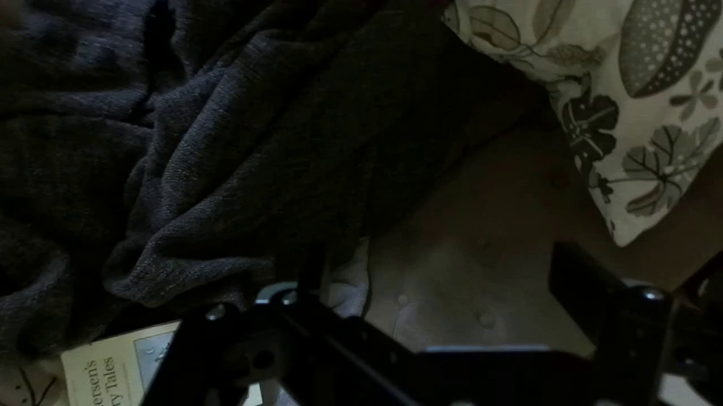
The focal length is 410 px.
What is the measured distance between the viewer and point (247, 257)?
1.706 feet

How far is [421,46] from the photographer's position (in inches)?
21.78

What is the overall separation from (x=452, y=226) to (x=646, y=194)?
0.920ft

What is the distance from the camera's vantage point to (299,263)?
638 millimetres

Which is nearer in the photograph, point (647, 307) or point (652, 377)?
point (652, 377)

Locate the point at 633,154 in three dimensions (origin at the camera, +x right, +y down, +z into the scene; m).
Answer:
(0.304, -0.058, 0.469)

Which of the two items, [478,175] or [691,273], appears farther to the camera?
[478,175]

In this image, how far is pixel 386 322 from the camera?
0.662 m

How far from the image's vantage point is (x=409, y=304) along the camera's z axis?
2.163ft

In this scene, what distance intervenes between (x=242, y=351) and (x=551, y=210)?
610 millimetres

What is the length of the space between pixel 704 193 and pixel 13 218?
2.716ft

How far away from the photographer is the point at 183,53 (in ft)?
1.585

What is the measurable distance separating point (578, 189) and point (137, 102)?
616mm

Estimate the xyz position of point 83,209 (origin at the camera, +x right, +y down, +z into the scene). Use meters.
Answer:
(-0.322, 0.005, 0.475)

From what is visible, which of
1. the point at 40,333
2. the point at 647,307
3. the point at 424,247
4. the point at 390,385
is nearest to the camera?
the point at 390,385

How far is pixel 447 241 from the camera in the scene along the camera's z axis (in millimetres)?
681

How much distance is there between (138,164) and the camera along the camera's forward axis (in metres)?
0.510

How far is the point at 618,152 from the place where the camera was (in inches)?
18.86

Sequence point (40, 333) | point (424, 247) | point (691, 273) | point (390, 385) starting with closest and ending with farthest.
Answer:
point (390, 385) → point (40, 333) → point (691, 273) → point (424, 247)

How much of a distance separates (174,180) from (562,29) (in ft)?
1.570

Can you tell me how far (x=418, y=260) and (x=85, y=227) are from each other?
467 millimetres

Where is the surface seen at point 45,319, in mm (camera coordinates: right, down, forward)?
(-326, 117, 425)

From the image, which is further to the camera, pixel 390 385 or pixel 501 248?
pixel 501 248
